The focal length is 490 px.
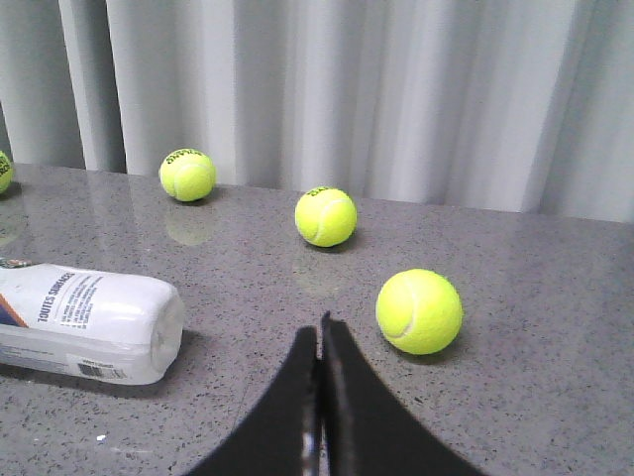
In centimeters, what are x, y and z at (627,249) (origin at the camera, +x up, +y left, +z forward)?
(-2.7, -37.0, 58.0)

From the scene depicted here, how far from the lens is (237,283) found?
474mm

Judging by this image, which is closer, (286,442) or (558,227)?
(286,442)

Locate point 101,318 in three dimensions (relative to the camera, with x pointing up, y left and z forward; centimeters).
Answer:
(-6.0, 13.7, 31.8)

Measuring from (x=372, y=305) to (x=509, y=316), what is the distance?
124 mm

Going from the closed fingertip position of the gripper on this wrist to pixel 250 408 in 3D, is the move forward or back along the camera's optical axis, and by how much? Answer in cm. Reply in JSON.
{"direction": "forward", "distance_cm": 22.1}

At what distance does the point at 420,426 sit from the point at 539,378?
1.158ft

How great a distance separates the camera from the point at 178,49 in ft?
2.14

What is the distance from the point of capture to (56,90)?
695 mm

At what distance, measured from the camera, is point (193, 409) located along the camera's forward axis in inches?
13.14

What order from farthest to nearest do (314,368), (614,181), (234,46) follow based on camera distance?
(614,181) > (234,46) > (314,368)

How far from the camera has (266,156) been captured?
698mm

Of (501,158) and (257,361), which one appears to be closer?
(257,361)

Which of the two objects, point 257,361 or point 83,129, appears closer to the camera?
point 257,361

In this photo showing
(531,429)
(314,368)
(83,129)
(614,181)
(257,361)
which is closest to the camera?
(314,368)

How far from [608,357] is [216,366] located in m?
0.32

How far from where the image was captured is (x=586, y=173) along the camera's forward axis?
65.4 cm

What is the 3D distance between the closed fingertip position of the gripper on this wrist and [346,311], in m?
0.33

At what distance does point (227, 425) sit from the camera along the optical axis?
323 millimetres

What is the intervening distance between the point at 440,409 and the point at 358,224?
29.3 cm

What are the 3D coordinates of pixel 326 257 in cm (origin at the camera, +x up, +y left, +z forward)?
(-3.3, -1.3, 52.6)

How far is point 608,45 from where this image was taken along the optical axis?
0.59 m

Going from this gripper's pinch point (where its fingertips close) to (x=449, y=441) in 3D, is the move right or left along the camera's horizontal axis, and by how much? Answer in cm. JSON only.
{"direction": "right", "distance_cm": 8.5}

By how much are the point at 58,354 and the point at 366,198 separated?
449 millimetres

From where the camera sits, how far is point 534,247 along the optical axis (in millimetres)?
573

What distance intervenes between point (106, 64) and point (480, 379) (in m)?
0.60

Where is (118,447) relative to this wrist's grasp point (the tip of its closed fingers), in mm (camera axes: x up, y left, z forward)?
(-105, 124, 188)
